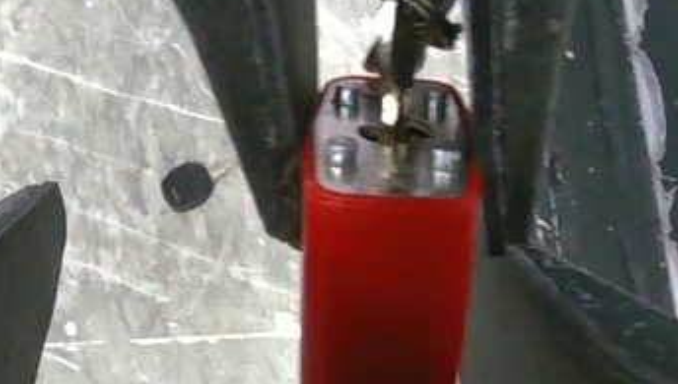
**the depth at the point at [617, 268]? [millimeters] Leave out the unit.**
444

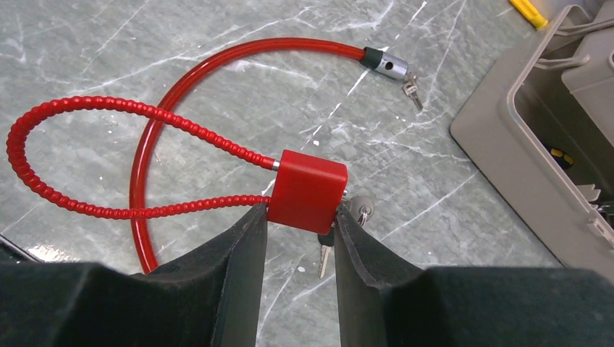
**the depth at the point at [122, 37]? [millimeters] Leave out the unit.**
310

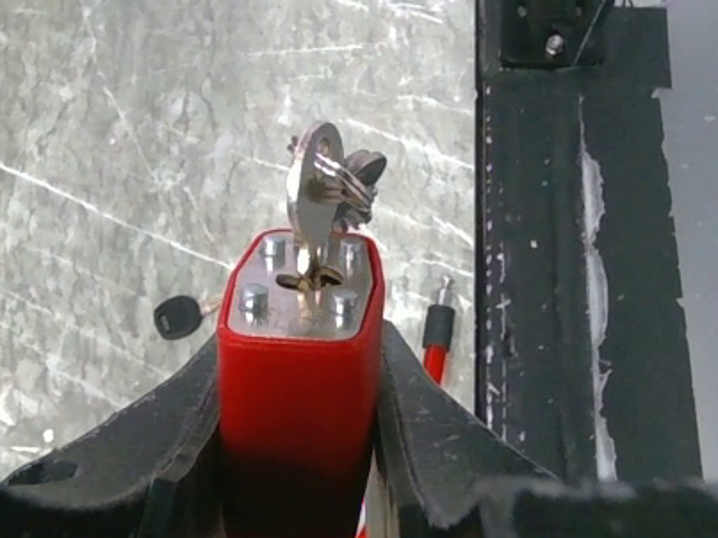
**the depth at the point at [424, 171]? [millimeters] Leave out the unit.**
505

